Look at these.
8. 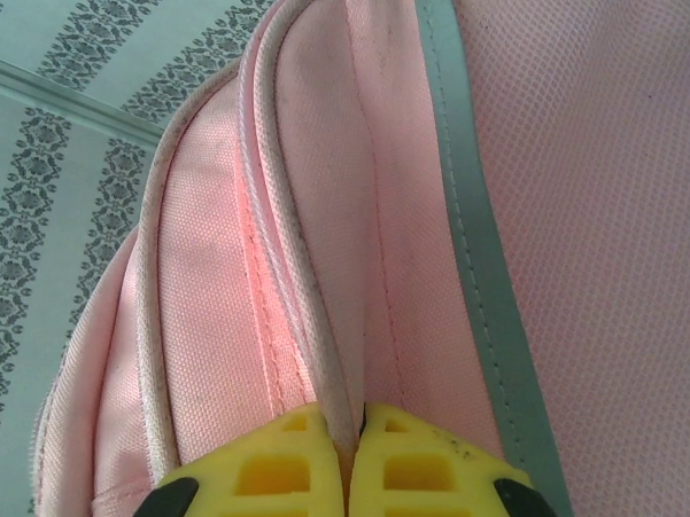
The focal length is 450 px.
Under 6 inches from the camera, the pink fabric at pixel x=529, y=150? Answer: Yes.
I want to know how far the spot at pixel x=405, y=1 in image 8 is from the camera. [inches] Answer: 4.4 inches.
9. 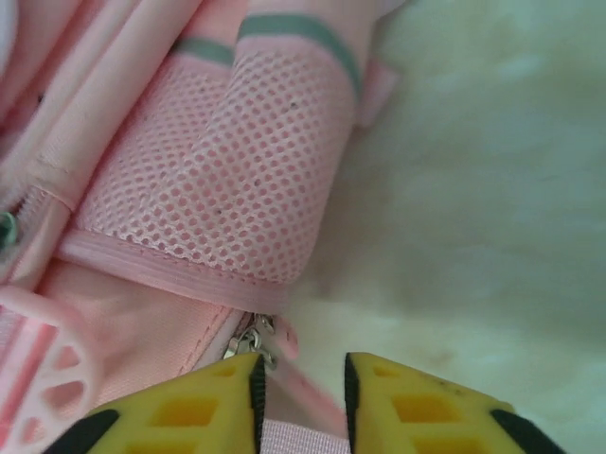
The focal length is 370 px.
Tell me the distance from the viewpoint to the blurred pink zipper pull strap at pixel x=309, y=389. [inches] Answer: 6.4 inches.
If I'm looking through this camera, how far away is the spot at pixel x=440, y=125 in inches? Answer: 6.7 inches.
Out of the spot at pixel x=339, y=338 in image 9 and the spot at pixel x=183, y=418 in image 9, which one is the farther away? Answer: The spot at pixel x=339, y=338 in image 9.
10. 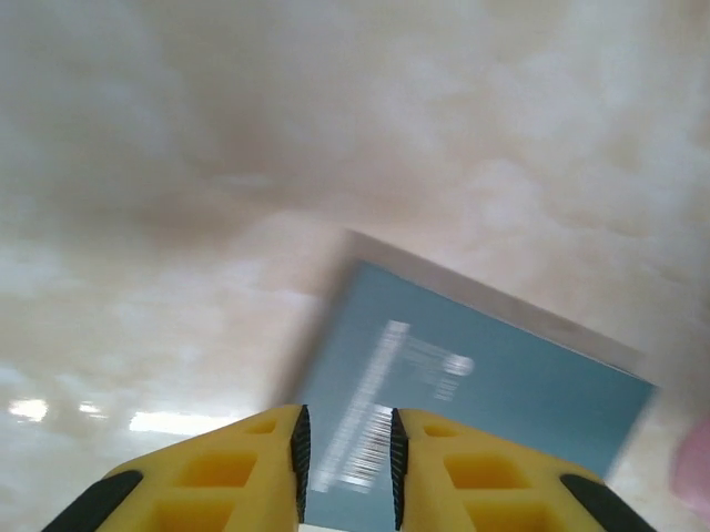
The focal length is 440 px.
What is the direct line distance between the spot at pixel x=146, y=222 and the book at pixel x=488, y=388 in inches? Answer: 4.9 inches.
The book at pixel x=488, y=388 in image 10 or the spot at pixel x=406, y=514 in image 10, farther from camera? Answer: The book at pixel x=488, y=388 in image 10.
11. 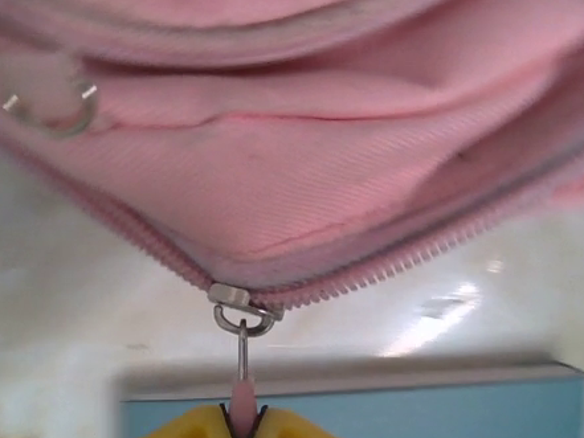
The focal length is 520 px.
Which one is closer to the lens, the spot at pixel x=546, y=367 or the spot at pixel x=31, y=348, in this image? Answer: The spot at pixel x=31, y=348.
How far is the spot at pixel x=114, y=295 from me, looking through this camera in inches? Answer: 6.0 inches.
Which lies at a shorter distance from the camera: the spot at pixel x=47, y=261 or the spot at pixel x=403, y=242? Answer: The spot at pixel x=403, y=242.
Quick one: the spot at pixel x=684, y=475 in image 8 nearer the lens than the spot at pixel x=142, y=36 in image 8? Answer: Yes.
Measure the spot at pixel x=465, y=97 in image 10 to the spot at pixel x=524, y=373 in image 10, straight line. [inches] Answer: 4.0 inches.
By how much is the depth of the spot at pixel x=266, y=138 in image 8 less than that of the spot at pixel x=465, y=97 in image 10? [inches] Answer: 2.2 inches.
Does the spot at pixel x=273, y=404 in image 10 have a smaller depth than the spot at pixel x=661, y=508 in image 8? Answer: No.
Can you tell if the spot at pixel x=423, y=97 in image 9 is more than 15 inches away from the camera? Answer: No.
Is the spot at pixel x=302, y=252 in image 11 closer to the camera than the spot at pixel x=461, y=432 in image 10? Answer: No.
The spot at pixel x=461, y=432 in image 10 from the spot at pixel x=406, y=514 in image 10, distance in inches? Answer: 0.7 inches.
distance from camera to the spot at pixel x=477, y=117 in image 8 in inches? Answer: 4.2 inches.
